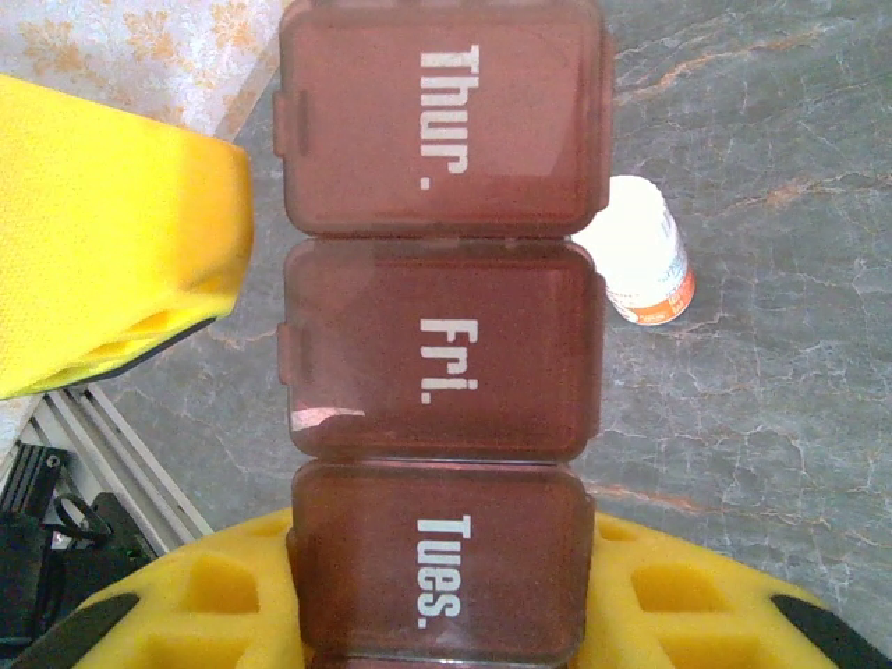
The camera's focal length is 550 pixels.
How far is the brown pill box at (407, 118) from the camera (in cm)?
6.6
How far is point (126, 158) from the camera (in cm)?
7.3
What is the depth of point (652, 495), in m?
0.27
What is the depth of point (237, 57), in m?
0.66
